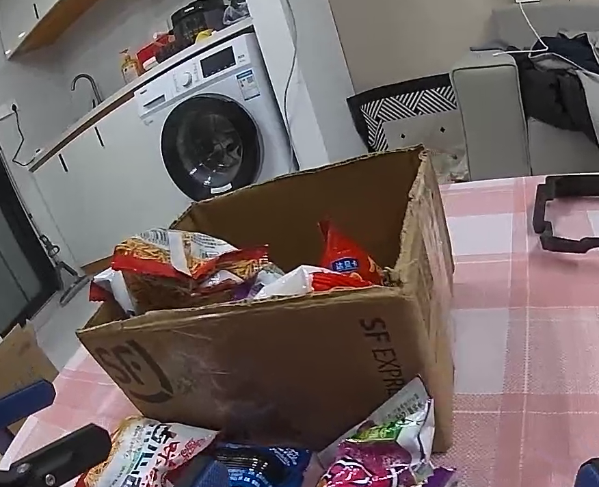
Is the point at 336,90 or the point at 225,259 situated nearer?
the point at 225,259

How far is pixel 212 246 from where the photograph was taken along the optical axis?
0.785 ft

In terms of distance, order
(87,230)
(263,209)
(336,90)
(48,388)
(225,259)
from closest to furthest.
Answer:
1. (225,259)
2. (48,388)
3. (263,209)
4. (336,90)
5. (87,230)

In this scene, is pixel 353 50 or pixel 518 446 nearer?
pixel 518 446

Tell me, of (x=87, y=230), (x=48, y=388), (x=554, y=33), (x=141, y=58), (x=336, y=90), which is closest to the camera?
(x=48, y=388)

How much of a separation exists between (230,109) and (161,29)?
1044 mm

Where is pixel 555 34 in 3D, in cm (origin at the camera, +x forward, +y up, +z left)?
(133.7, 93.2, -93.5)

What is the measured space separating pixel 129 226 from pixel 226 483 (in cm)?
234.6

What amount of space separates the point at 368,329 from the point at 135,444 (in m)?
0.169

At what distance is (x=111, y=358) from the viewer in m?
0.225

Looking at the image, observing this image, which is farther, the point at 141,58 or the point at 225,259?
the point at 141,58

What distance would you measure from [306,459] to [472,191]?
352 mm

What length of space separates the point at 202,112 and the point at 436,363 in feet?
5.382

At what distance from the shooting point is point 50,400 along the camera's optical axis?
0.243 m

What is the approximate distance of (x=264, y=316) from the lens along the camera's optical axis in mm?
159

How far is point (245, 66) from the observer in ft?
4.866

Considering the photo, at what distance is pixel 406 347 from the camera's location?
0.469 feet

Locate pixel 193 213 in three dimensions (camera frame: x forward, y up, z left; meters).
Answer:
(0.342, 0.027, 0.088)

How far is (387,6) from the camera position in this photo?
1.695 metres

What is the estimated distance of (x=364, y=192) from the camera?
0.284 m

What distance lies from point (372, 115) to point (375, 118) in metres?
0.023

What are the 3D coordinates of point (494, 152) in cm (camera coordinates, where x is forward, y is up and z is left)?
(112.5, 29.2, -54.9)

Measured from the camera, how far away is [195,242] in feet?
0.766
